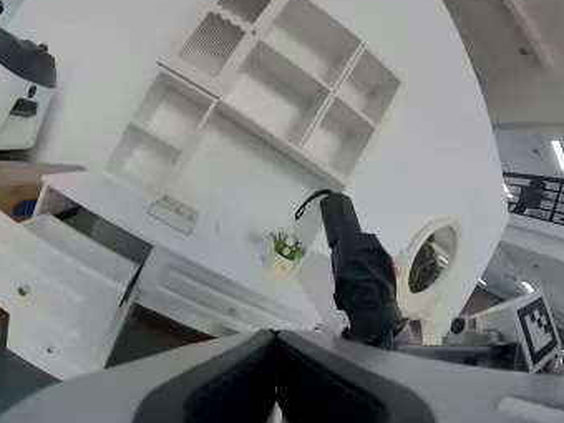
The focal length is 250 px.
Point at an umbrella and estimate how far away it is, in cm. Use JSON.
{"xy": [360, 272], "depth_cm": 20.7}
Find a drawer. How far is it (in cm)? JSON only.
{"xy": [53, 272], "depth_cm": 39.8}
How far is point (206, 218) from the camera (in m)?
1.307
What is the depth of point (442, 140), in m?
1.605
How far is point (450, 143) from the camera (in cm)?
163.2
